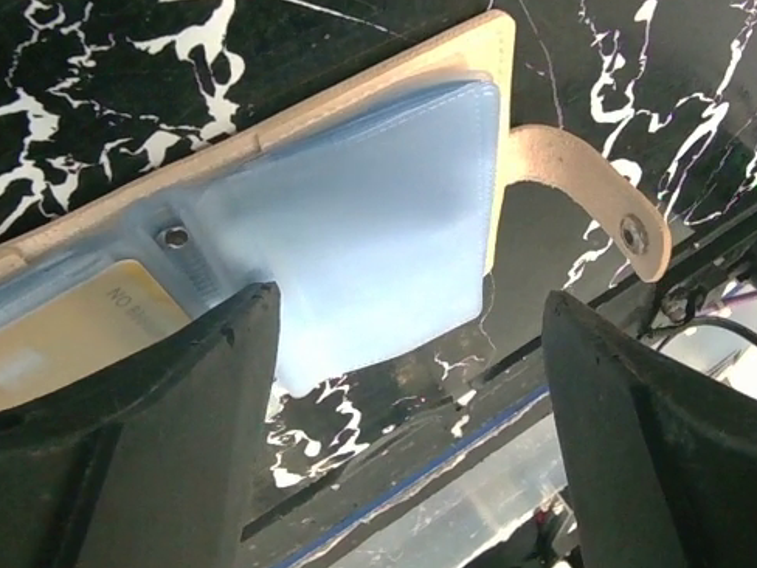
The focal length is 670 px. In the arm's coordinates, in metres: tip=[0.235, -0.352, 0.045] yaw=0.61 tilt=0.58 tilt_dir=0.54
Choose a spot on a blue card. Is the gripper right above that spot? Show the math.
Blue card: at (376, 221)
Spot straight below the gripper: (375, 257)
Offset right in the picture ≈ 0.001 m
Offset up in the picture ≈ 0.013 m
Picture right, in the arm's axes = (cos(yaw), sin(yaw)) = (cos(0.61), sin(0.61)) = (0.820, 0.573)
Picture up, in the arm's axes = (-sin(yaw), cos(yaw)) = (-0.573, 0.820)
Move = offset right × picture right + offset up × picture up = 0.001 × (0.820, 0.573) + 0.013 × (-0.573, 0.820) = (-0.007, 0.011) m
New position = tip + move = (0.235, -0.352) + (-0.007, 0.011) = (0.228, -0.341) m
Length of the move = √((-0.007)² + 0.011²) = 0.013 m
Lined up (within 0.02 m)? 0.013 < 0.02, so yes
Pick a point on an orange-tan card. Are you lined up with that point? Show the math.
Orange-tan card: at (34, 359)
Spot straight below the gripper: (375, 257)
Offset right in the picture ≈ -0.069 m
Offset up in the picture ≈ 0.018 m, ignoring height (the point only appears below the landing spot because of the viewpoint)
Picture right, in the arm's axes = (cos(yaw), sin(yaw)) = (cos(0.61), sin(0.61)) = (0.820, 0.573)
Picture up, in the arm's axes = (-sin(yaw), cos(yaw)) = (-0.573, 0.820)
Move = offset right × picture right + offset up × picture up = -0.069 × (0.820, 0.573) + 0.018 × (-0.573, 0.820) = (-0.067, -0.025) m
New position = tip + move = (0.235, -0.352) + (-0.067, -0.025) = (0.168, -0.377) m
Length of the move = √((-0.067)² + (-0.025)²) = 0.072 m
Lined up (within 0.02 m)? 0.072 ≥ 0.02, so no
